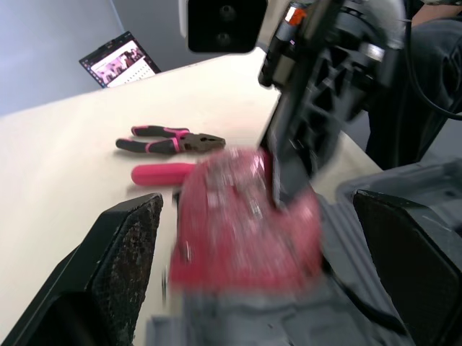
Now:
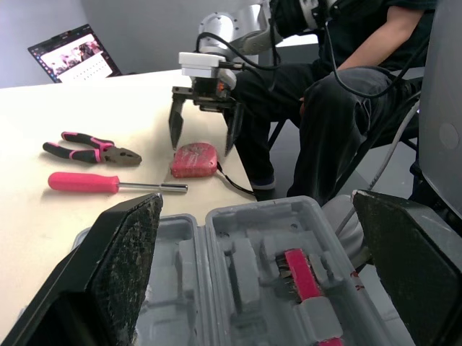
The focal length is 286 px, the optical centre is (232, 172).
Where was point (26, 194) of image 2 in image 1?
[109, 194]
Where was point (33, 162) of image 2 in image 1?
[110, 160]
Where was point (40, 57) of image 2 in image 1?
[91, 68]
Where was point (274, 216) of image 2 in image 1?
[423, 183]
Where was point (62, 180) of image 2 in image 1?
[145, 173]
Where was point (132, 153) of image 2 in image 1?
[214, 137]
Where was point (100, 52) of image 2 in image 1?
[143, 57]
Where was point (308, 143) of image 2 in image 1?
[382, 116]
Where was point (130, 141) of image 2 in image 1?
[204, 127]
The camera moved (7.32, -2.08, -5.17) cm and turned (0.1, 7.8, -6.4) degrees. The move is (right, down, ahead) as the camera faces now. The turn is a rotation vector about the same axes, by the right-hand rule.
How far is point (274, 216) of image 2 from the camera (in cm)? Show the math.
Match in image 1: (423, 183)
Lens distortion: small
With the camera's turn undone = (423, 183) rotated by (-0.1, -7.8, 6.4) degrees = (369, 200)
Disparity in x = 369 − 274 = 95 px
Pixels from centre = 369 − 232 = 137 px
Depth = (focal length × move right − pixels from centre × move ahead) ÷ disparity = (286 × 7.32 − 137 × (-5.17)) ÷ 95 = (2093.52 − (-708.29)) ÷ 95 = 2801.81 ÷ 95 = 29.5 cm
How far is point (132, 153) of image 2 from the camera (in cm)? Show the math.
Match in image 1: (214, 137)
Lens distortion: small
With the camera's turn undone = (214, 137) rotated by (-0.1, -7.8, 6.4) degrees = (179, 133)
Disparity in x = 179 − 132 = 47 px
Pixels from centre = 179 − 232 = -53 px
Depth = (focal length × move right − pixels from centre × move ahead) ÷ disparity = (286 × 7.32 − (-53) × (-5.17)) ÷ 47 = (2093.52 − 274.01) ÷ 47 = 1819.51 ÷ 47 = 38.7 cm
